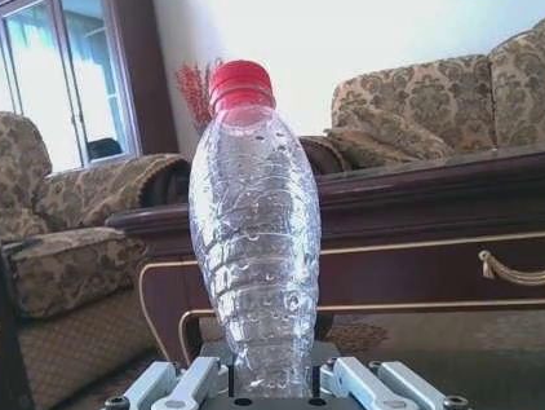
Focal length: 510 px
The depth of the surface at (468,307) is 72.5 centimetres.
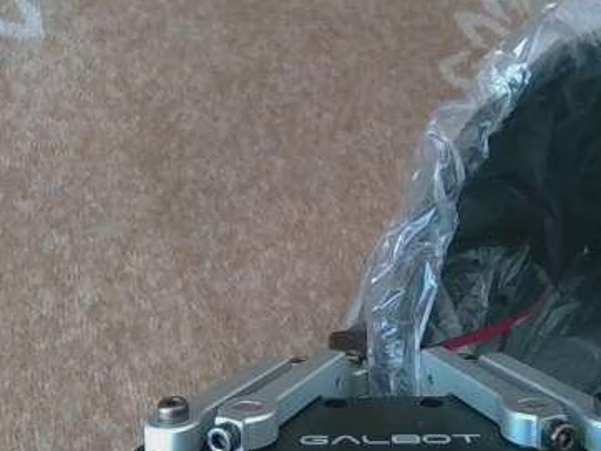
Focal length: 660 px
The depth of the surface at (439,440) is 13.2 centimetres.
